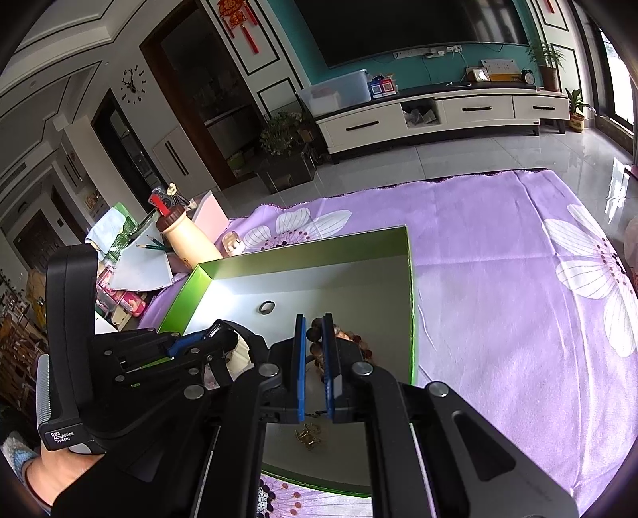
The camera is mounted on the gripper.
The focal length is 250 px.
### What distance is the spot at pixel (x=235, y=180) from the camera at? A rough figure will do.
roughly 2.7 m

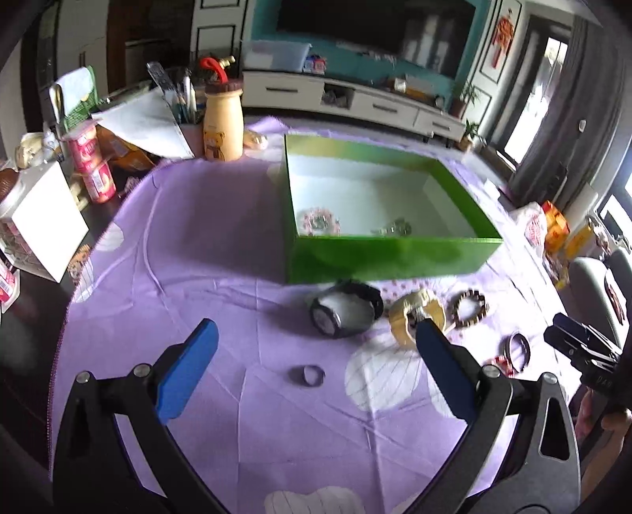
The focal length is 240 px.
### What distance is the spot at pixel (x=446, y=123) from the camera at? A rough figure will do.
roughly 1.8 m

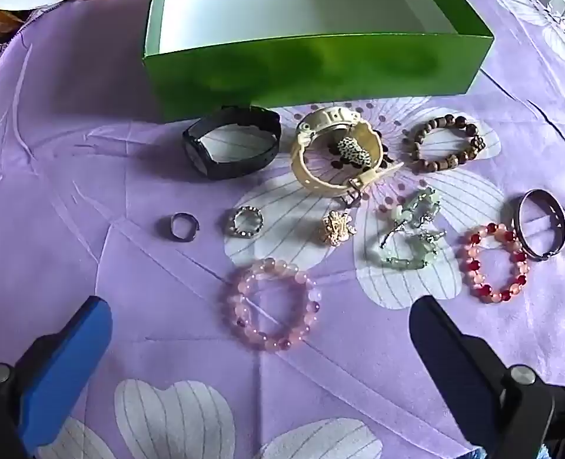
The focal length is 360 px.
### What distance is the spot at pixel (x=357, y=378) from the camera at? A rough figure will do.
roughly 0.2 m

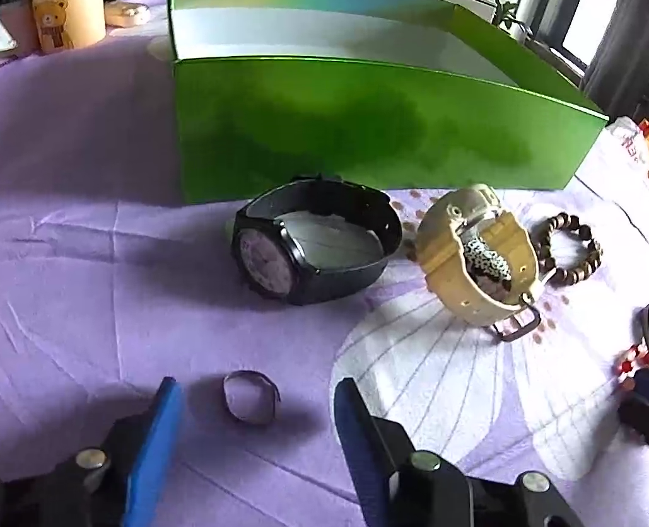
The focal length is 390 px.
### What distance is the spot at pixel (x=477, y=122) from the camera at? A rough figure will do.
roughly 0.2 m

